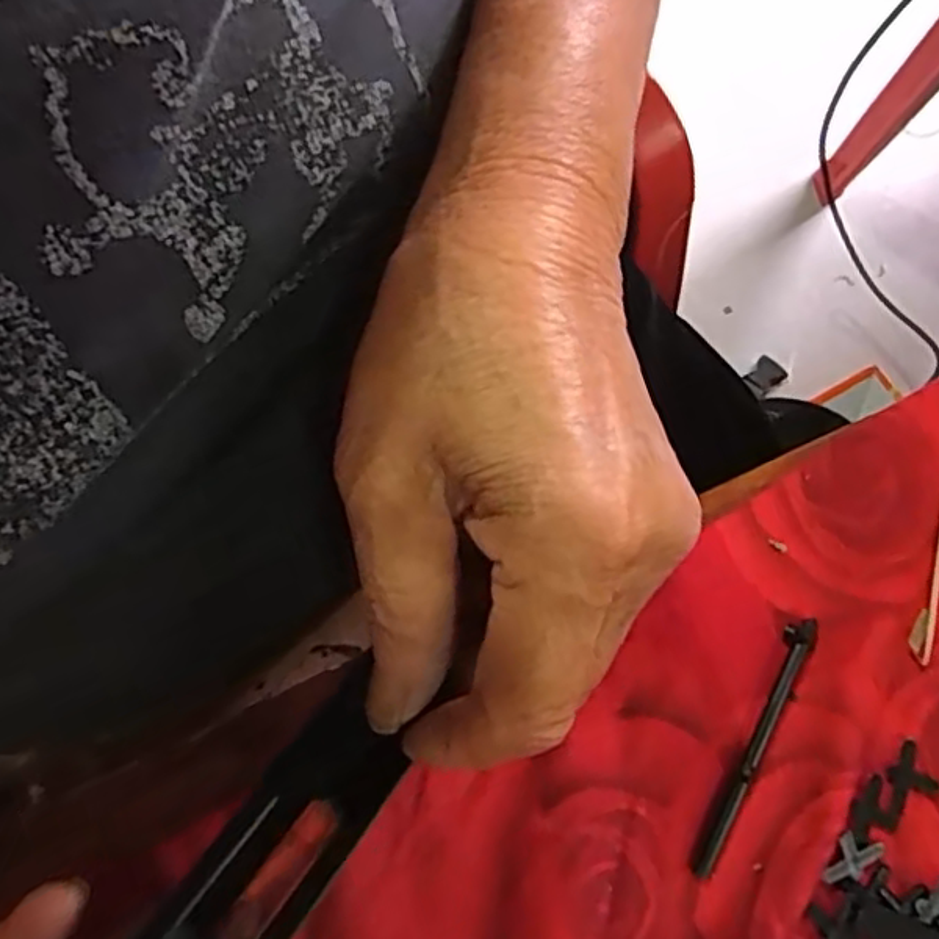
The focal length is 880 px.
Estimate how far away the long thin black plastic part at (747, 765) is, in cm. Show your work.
Endpoints: (807, 619), (699, 878)
Real size: about 8.2 cm
Apparent size = sqrt((807 - 699)^2 + (878 - 619)^2) = 281 px
Depth = focal length * real size / apparent size = 880 * 8.2 / 281 = 25.7 cm
